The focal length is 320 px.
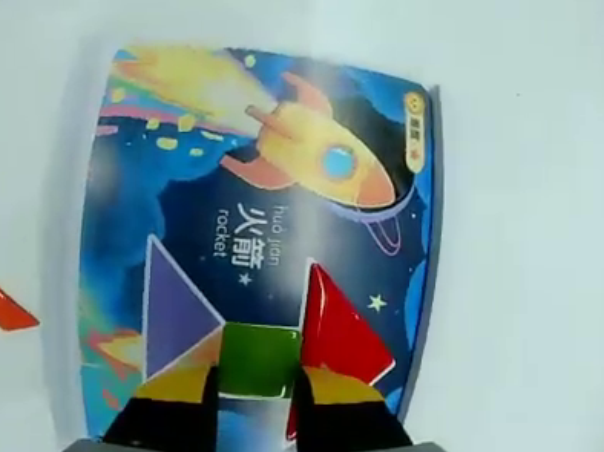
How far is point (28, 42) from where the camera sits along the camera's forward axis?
0.11 m

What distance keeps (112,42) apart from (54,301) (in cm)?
13.9

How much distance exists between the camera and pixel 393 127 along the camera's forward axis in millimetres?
134

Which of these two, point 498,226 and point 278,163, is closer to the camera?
point 278,163

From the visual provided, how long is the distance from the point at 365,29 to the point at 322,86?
64mm

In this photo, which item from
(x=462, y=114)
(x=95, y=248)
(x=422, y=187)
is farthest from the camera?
(x=462, y=114)

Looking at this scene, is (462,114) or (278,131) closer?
(278,131)

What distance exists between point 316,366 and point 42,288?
139 mm

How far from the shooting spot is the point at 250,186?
0.397 feet

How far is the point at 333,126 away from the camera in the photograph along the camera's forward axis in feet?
0.42

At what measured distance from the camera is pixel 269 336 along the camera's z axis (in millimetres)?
120

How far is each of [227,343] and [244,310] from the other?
1.5 centimetres

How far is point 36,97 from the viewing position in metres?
0.12

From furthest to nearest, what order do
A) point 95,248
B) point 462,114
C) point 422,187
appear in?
1. point 462,114
2. point 422,187
3. point 95,248

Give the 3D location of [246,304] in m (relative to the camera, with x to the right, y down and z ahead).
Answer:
(-0.021, 0.030, 0.120)

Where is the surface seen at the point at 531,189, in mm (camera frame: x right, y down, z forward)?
(161, -24, 183)

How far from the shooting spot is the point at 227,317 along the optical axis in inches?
4.66

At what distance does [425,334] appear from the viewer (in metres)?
0.13

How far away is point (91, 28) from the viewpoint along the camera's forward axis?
0.406 ft

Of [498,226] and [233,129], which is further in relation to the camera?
[498,226]

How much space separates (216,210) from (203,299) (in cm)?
3.4

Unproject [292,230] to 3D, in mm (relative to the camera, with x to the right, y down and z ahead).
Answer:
(-4, 2, 124)

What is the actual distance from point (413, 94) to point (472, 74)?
77 mm
